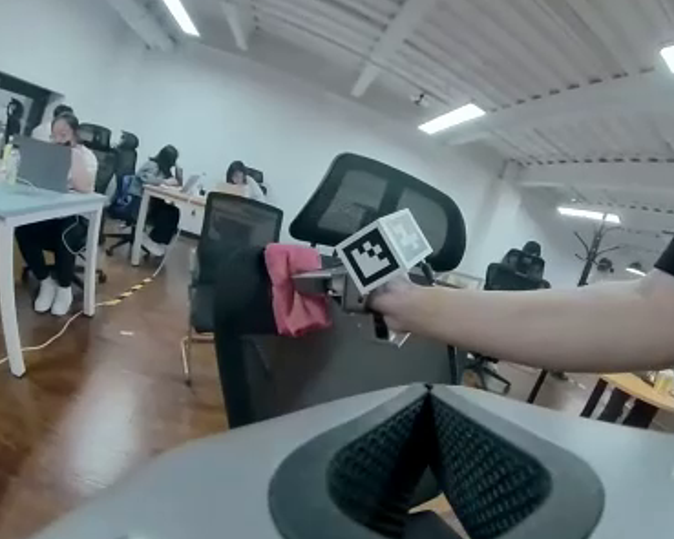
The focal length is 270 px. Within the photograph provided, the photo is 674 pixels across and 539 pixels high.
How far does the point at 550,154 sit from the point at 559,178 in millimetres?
408

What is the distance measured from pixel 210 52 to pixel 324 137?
2.00 metres

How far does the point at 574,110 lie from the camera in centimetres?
165.0

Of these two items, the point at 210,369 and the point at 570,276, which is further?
the point at 570,276

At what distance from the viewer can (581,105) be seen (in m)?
1.56

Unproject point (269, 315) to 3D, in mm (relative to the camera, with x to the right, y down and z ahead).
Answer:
(-96, 63, 401)

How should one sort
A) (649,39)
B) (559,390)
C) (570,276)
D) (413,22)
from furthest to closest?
(570,276)
(559,390)
(413,22)
(649,39)

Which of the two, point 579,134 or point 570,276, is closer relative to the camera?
point 579,134

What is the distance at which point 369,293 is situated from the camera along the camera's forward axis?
313 millimetres

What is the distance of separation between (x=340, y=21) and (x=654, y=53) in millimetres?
2910

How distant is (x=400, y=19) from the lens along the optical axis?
66.91 inches

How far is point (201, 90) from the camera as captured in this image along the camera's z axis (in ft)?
10.99

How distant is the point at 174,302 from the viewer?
2179mm

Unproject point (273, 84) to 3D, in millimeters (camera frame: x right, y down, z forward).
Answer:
(-990, -2425, 3429)

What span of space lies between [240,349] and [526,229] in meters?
5.01

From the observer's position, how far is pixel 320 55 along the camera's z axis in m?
3.32

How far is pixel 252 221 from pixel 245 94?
2.76 metres

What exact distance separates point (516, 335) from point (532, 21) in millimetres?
2446

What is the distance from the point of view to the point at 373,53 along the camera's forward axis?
240.8cm

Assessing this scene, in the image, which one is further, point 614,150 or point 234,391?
point 614,150

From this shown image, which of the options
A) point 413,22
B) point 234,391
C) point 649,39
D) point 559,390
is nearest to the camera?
point 234,391

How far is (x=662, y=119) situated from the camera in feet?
3.83

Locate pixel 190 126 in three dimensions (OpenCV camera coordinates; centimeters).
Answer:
(-202.5, -180.5, 345.8)
